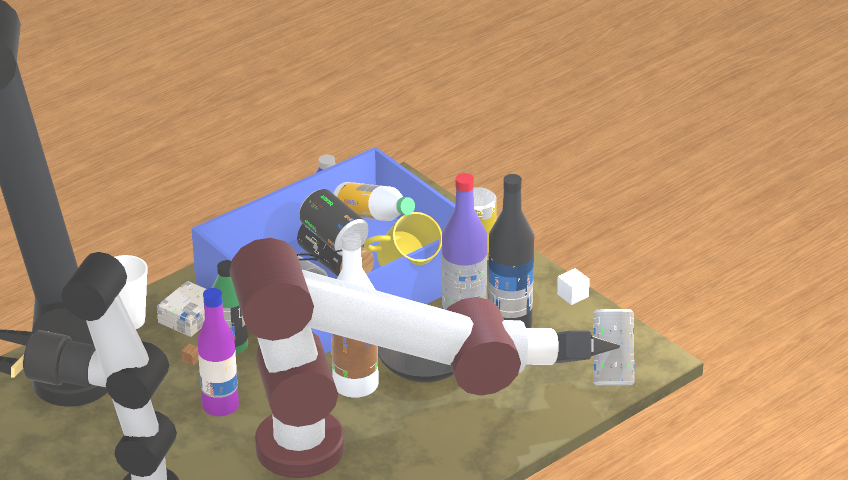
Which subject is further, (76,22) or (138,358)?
(76,22)

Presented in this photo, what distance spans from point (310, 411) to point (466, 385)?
0.254 m

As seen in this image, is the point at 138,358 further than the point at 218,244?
No

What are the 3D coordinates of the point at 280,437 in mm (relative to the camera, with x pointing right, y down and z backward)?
(-228, 313, -3853)

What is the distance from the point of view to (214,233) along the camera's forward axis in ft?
13.866

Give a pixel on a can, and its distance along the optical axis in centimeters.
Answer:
(331,218), 417.6 centimeters

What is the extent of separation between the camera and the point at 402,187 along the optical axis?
14.292ft

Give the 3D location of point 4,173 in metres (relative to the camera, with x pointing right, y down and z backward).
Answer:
(-0.648, -0.103, -3.752)

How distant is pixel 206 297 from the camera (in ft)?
12.651

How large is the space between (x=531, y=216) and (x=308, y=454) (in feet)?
6.372

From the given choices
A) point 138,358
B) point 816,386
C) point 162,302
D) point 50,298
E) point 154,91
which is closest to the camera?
point 138,358

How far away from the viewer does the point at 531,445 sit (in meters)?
3.914

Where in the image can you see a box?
[183,309]

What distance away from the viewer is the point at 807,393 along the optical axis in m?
5.174

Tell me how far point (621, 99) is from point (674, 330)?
0.933 m

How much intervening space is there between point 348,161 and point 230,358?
576 millimetres

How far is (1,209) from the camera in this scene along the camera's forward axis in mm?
5736

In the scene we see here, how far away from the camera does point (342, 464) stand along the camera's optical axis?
3.880 meters

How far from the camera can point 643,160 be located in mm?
5882
